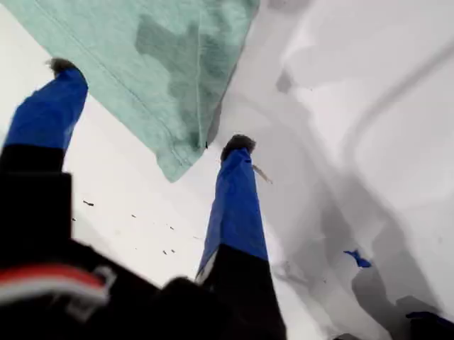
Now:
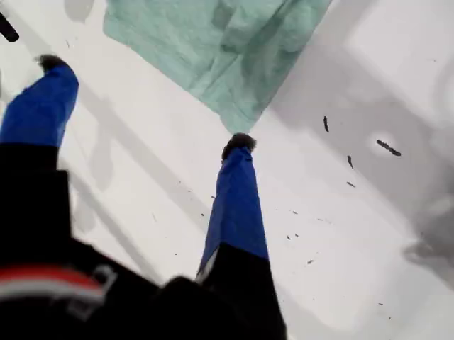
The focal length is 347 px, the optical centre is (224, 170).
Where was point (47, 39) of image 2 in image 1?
out of view
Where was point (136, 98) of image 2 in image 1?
out of view
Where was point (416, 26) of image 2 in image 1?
[275, 62]
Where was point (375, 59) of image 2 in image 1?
[235, 89]
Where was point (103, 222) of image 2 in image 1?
out of view
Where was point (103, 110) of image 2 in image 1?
out of view
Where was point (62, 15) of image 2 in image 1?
out of view
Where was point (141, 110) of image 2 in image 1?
out of view
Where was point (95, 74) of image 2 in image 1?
out of view
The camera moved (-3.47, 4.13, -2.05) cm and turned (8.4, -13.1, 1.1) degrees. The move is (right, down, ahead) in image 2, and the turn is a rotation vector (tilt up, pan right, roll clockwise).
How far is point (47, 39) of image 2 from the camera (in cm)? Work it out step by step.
Same point in image 1: out of view, so can't triangulate
Depth ≈ 36.9 cm
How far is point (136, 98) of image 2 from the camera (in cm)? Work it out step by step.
Same point in image 1: out of view, so can't triangulate
Depth ≈ 31.9 cm
